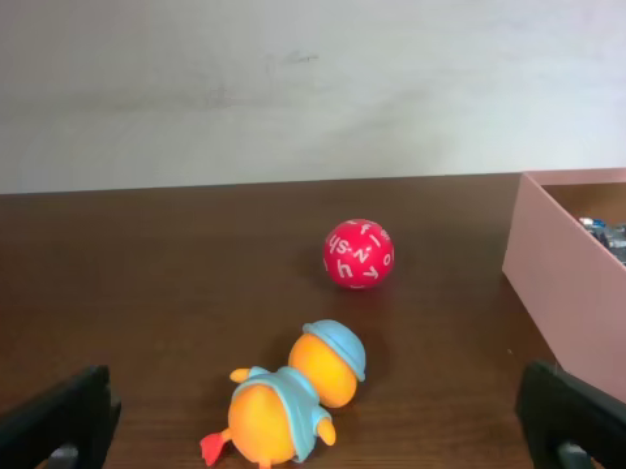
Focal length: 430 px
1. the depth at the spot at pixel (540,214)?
roughly 13.7 in
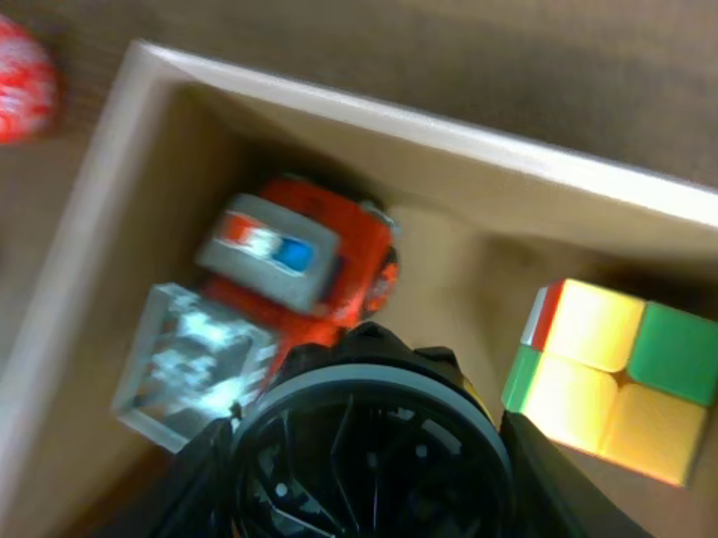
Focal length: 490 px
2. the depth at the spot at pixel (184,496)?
roughly 2.4 in
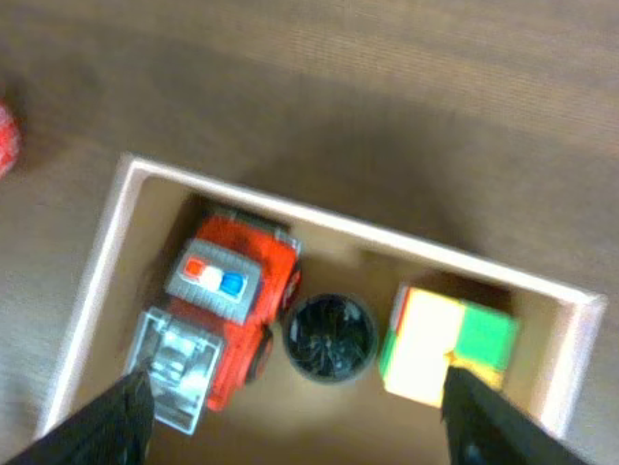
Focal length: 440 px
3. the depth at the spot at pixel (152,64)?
roughly 11.7 in
